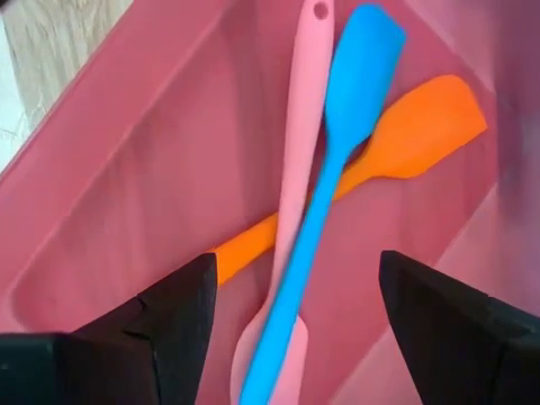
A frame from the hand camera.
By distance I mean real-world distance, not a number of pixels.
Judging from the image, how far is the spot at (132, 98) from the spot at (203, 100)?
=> 32 mm
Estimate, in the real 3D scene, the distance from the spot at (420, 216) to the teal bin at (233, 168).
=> Teal bin not visible
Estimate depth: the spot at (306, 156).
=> 170 mm
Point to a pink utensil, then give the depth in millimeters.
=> (296, 169), 170 mm
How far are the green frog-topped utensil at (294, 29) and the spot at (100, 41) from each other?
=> Green frog-topped utensil not found
